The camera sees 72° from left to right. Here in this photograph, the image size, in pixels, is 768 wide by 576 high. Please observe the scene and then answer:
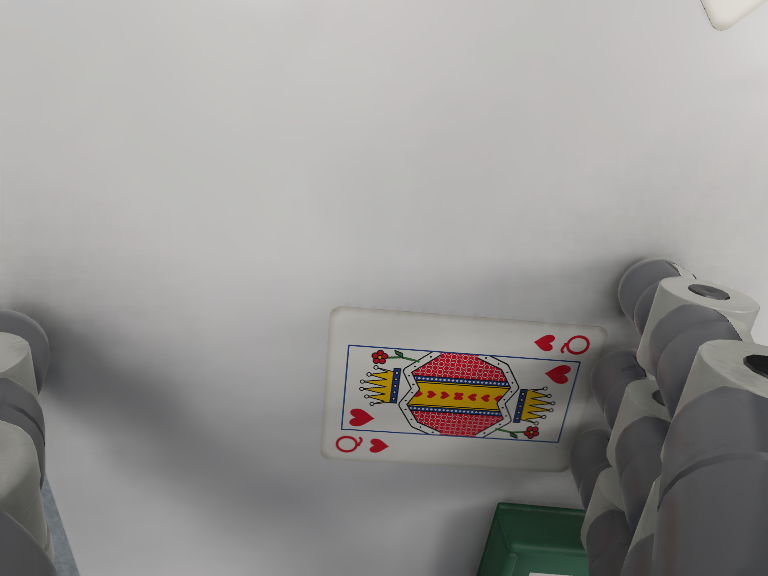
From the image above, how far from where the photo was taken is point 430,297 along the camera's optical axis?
160 mm

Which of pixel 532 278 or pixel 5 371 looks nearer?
pixel 5 371

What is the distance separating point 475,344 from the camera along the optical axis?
167 mm

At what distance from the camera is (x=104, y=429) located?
0.174 meters

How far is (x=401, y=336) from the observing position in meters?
0.164

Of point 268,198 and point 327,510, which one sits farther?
point 327,510

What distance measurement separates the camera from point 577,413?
178mm

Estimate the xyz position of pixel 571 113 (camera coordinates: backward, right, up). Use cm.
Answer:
(-14.2, 5.1, 4.7)

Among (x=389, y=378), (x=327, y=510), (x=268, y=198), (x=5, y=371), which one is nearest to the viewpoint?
(x=5, y=371)

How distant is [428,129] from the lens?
0.465 ft

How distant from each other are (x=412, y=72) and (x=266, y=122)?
41 millimetres

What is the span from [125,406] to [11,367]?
58mm

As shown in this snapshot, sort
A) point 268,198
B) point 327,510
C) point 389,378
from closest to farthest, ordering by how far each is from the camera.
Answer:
point 268,198 < point 389,378 < point 327,510

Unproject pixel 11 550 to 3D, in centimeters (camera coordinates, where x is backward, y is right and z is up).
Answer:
(-7.6, -5.4, -3.8)

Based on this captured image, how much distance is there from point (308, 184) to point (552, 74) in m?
0.071

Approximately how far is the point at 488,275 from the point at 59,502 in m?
0.168

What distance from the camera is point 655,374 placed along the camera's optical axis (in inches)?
4.53

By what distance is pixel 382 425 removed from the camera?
17.7cm

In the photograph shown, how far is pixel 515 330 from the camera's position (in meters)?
0.165

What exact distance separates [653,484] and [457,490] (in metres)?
0.095

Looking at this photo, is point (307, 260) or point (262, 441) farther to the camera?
point (262, 441)

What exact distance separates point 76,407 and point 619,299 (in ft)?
0.571

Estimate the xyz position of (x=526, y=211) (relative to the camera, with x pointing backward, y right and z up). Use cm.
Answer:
(-15.1, 4.1, 2.2)
